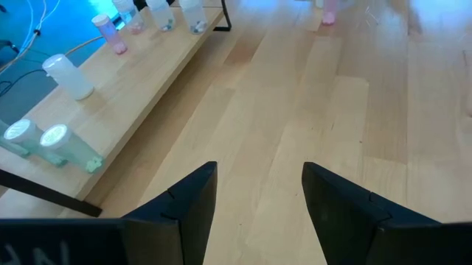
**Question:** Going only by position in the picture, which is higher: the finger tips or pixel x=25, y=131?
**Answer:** pixel x=25, y=131

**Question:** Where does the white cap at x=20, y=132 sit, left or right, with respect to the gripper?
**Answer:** left

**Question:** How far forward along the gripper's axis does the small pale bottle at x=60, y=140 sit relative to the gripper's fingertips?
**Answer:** 11.4 cm

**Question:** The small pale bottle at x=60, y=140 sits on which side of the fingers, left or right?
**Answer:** left

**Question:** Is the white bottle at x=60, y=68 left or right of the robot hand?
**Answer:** left

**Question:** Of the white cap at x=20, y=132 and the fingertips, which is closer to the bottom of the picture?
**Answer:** the fingertips

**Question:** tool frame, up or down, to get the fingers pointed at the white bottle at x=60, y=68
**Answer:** up

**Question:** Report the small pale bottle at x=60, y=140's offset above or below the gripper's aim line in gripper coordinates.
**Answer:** 2.8 cm down

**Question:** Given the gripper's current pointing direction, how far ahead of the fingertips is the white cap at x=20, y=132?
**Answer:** 13.4 cm

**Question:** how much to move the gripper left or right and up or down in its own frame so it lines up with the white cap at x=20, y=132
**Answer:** 23.8 cm left, then 2.6 cm down

